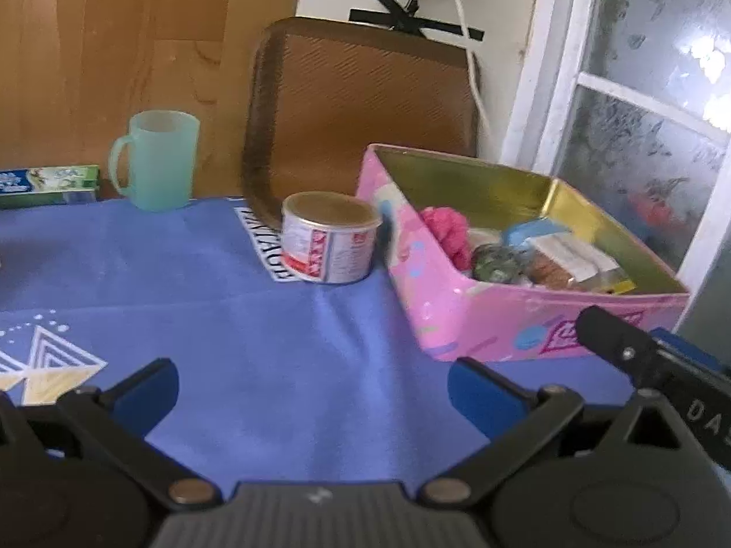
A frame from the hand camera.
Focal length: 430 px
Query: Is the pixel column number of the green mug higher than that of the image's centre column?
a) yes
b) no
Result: b
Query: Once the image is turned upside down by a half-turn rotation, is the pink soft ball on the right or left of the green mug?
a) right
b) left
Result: b
